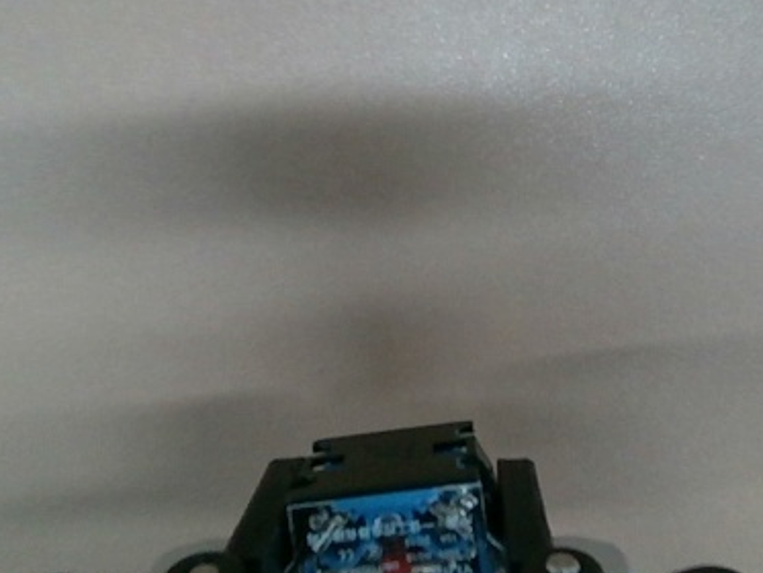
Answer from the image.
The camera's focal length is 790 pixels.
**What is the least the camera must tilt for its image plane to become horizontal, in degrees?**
14 degrees.

